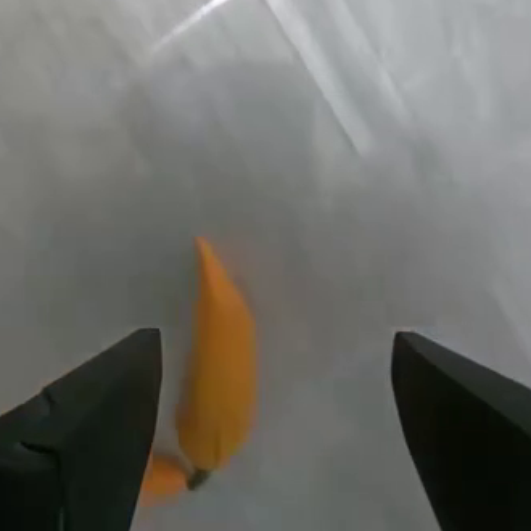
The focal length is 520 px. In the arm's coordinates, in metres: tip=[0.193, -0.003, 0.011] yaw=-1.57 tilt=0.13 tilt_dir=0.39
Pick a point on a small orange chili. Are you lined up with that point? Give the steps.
Small orange chili: at (218, 361)
Where the gripper would land: (279, 318)
Error right in the picture: about -0.014 m
Error up in the picture: about -0.008 m
Picture right, in the arm's axes = (cos(yaw), sin(yaw)) = (cos(-1.57), sin(-1.57)) = (0.001, -1.000)
Picture up, in the arm's axes = (-sin(yaw), cos(yaw)) = (1.000, 0.001)
Move = error right * picture right + error up * picture up = -0.014 * (0.001, -1.000) + (-0.008) * (1.000, 0.001) = (-0.008, 0.014) m
Goal = tip + move = (0.193, -0.003) + (-0.008, 0.014) = (0.185, 0.011) m
Length of the move = sqrt((-0.008)^2 + 0.014^2) = 0.016 m
Lined up (within 0.02 m)? 0.016 < 0.02, so yes
